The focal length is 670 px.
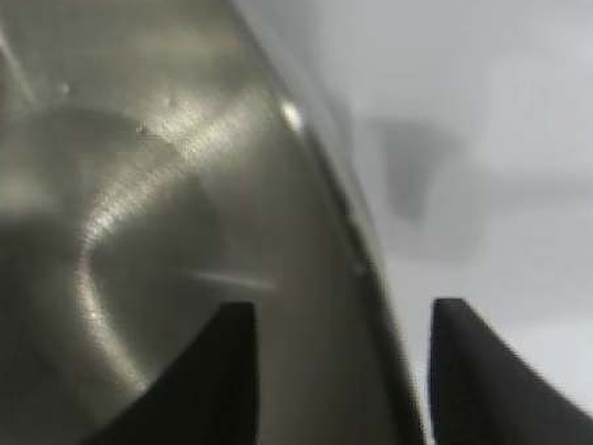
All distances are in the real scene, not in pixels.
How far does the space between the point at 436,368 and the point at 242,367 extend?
3.2cm

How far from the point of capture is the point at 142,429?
0.268ft

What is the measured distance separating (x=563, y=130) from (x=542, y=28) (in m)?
0.022

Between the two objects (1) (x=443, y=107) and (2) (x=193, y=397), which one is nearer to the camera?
(2) (x=193, y=397)

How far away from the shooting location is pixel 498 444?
0.080 meters

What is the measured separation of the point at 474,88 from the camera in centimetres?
14.5

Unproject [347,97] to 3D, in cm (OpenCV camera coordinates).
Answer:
(1.2, -2.9, 15.4)

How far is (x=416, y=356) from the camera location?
160 millimetres

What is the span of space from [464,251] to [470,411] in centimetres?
6.5

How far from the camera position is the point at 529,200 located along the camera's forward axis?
0.147 m

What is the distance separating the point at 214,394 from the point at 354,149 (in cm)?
8.1

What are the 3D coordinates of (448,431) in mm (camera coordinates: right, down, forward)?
(24, 33, 107)

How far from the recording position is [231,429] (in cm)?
9.9

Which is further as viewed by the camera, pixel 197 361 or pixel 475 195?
pixel 475 195

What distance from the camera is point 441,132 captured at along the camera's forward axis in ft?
0.490

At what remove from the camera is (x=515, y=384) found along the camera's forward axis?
8.9cm

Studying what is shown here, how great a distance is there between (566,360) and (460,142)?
0.179ft

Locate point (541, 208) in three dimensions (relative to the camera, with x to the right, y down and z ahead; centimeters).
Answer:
(5.4, -0.3, 14.7)

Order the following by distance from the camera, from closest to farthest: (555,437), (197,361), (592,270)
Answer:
(555,437) < (197,361) < (592,270)

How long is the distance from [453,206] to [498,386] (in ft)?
0.228

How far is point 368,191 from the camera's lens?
6.17 inches

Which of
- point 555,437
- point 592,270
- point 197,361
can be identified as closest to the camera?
point 555,437

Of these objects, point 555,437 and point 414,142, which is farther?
point 414,142
